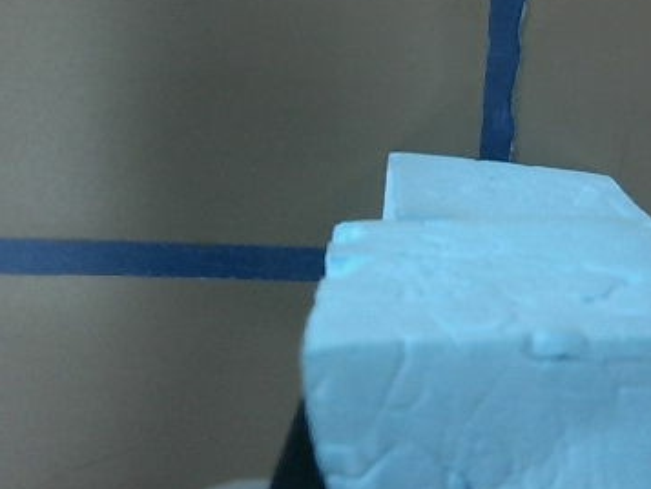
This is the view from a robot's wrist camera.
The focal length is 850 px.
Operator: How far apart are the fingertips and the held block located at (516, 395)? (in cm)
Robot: It measures 4.0 cm.
